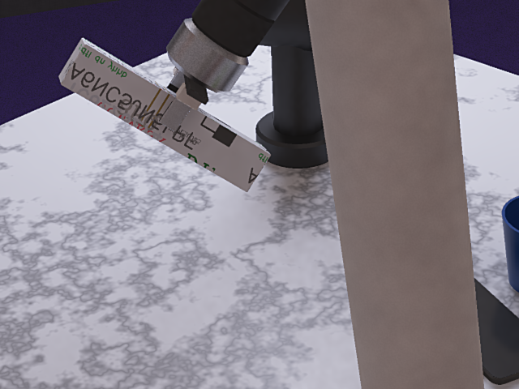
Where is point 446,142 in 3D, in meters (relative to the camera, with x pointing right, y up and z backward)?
(0.092, 0.026, -0.567)

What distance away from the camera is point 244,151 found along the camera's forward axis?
41.67 inches

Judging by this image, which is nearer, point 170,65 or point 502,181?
point 502,181

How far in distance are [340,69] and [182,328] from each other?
0.673 metres

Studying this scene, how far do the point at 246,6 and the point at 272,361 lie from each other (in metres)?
0.357

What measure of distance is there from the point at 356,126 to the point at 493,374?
1.961ft

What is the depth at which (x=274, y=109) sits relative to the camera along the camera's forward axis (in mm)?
1447

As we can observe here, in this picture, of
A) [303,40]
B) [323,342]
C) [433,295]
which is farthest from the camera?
[303,40]

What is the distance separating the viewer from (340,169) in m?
0.580

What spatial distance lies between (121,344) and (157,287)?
3.95 inches

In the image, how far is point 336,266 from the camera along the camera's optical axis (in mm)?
1266

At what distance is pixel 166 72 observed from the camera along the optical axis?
1.694 meters

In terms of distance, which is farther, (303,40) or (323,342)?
(303,40)

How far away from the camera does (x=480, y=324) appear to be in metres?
1.158

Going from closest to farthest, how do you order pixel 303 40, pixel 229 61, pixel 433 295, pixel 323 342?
pixel 433 295
pixel 229 61
pixel 323 342
pixel 303 40

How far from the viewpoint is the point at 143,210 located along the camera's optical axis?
137.6cm

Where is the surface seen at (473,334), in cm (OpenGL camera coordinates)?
(11.5, -7.5, -62.0)

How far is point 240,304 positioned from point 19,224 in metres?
0.312

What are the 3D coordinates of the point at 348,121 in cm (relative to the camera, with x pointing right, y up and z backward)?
(4.3, 3.5, -56.0)

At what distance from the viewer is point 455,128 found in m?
0.572

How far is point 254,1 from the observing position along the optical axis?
984 mm

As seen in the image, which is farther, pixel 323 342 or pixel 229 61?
pixel 323 342

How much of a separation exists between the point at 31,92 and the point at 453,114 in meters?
3.312
